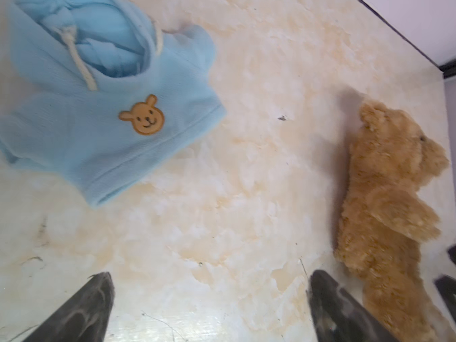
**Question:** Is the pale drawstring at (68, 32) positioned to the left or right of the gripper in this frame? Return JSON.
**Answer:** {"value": "left"}

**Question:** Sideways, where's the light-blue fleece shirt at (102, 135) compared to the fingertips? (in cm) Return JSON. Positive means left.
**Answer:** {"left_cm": 9.0}

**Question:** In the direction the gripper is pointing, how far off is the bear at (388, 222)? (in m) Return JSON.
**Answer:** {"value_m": 0.129}

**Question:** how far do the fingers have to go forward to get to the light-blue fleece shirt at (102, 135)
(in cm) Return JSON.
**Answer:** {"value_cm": 12.5}

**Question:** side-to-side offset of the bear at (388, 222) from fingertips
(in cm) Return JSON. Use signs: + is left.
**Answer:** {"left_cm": -20.0}

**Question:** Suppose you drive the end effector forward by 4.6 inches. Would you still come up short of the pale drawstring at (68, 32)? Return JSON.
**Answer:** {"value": true}

